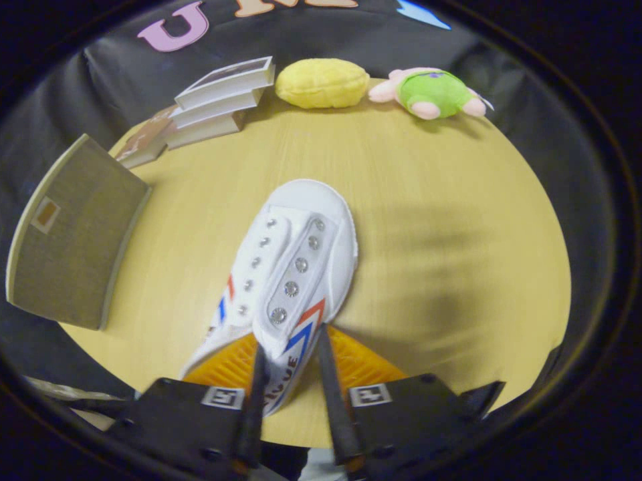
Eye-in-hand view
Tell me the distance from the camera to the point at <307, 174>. ~254 millimetres
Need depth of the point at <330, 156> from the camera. ~264 millimetres
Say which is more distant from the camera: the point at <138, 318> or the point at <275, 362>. the point at <138, 318>
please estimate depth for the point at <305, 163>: ~263 millimetres
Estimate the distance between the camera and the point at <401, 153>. ~255 millimetres
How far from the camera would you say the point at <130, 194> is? ~235 millimetres
